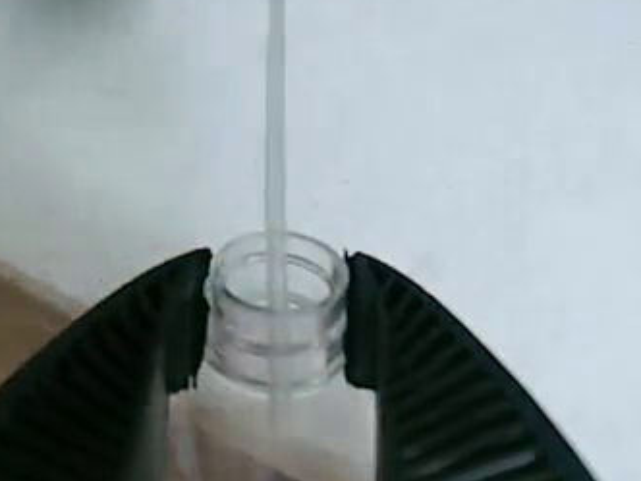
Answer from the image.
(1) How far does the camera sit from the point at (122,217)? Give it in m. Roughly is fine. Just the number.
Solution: 0.23
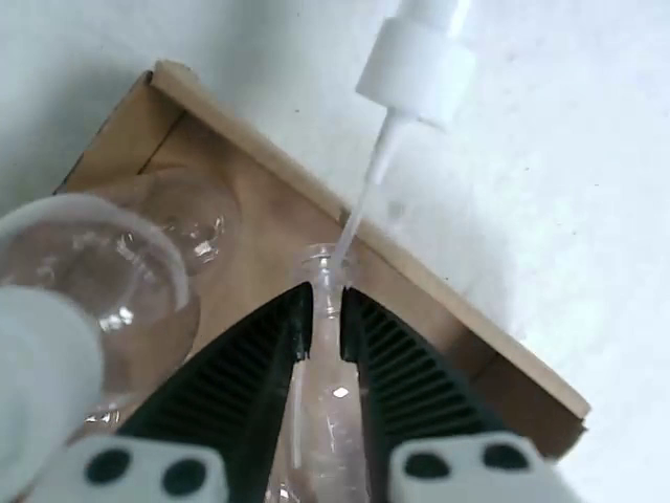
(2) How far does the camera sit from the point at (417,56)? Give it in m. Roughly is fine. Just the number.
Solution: 0.12
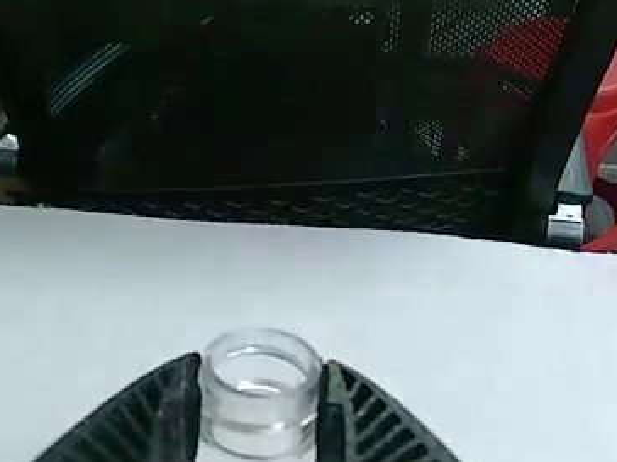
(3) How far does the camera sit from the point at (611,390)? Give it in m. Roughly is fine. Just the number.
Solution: 0.36
